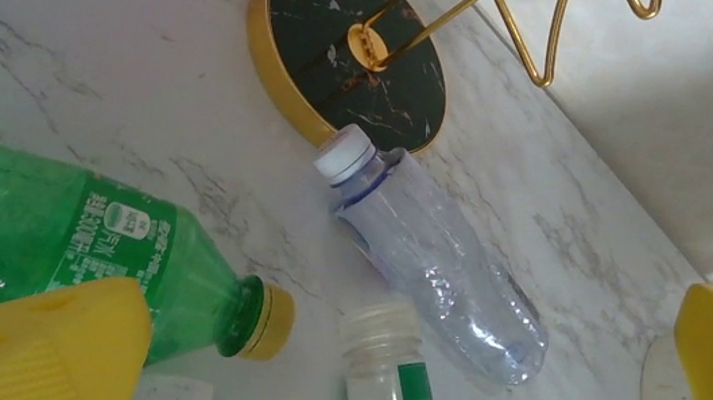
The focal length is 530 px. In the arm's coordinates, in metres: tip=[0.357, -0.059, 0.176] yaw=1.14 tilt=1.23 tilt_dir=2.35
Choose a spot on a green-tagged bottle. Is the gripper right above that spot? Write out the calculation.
Green-tagged bottle: at (59, 224)
Going straight down, the gripper lands at: (99, 385)
Gap right in the picture ≈ -0.044 m
Gap up in the picture ≈ 0.031 m
Picture right, in the arm's axes = (cos(yaw), sin(yaw)) = (cos(1.14), sin(1.14)) = (0.418, 0.909)
Picture up, in the arm's axes = (-sin(yaw), cos(yaw)) = (-0.909, 0.418)
Move = gap right × picture right + gap up × picture up = -0.044 × (0.418, 0.909) + 0.031 × (-0.909, 0.418) = (-0.047, -0.027) m
New position = tip + move = (0.357, -0.059) + (-0.047, -0.027) = (0.310, -0.086) m
Length of the move = √((-0.047)² + (-0.027)²) = 0.054 m
Lined up (within 0.02 m)? 0.054 ≥ 0.02, so no
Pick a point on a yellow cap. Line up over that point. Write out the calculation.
Yellow cap: at (271, 331)
Going straight down, the gripper lands at: (99, 385)
Gap right in the picture ≈ 0.043 m
Gap up in the picture ≈ 0.021 m
Picture right, in the arm's axes = (cos(yaw), sin(yaw)) = (cos(1.14), sin(1.14)) = (0.418, 0.909)
Picture up, in the arm's axes = (-sin(yaw), cos(yaw)) = (-0.909, 0.418)
Move = gap right × picture right + gap up × picture up = 0.043 × (0.418, 0.909) + 0.021 × (-0.909, 0.418) = (-0.001, 0.048) m
New position = tip + move = (0.357, -0.059) + (-0.001, 0.048) = (0.356, -0.011) m
Length of the move = √((-0.001)² + 0.048²) = 0.048 m
Lined up before moving (within 0.02 m)? 0.048 ≥ 0.02, so no
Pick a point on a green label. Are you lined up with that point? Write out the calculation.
Green label: at (119, 235)
Going straight down, the gripper lands at: (99, 385)
Gap right in the picture ≈ -0.028 m (measured parallel to the ground, though from here the point appears right of the landing spot)
Gap up in the picture ≈ 0.032 m
Picture right, in the arm's axes = (cos(yaw), sin(yaw)) = (cos(1.14), sin(1.14)) = (0.418, 0.909)
Picture up, in the arm's axes = (-sin(yaw), cos(yaw)) = (-0.909, 0.418)
Move = gap right × picture right + gap up × picture up = -0.028 × (0.418, 0.909) + 0.032 × (-0.909, 0.418) = (-0.041, -0.012) m
New position = tip + move = (0.357, -0.059) + (-0.041, -0.012) = (0.316, -0.071) m
Length of the move = √((-0.041)² + (-0.012)²) = 0.043 m
Lined up (within 0.02 m)? 0.043 ≥ 0.02, so no
